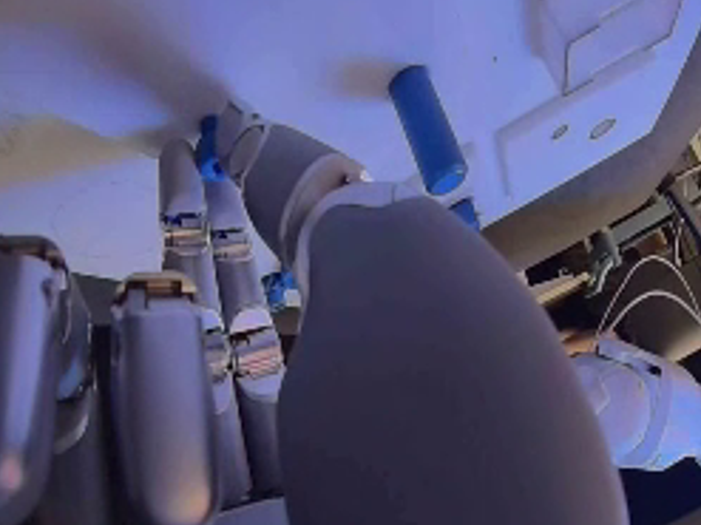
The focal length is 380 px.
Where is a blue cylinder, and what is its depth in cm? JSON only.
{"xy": [441, 166], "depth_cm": 12.2}
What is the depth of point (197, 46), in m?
0.11
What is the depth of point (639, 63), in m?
0.17
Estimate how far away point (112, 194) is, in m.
0.16
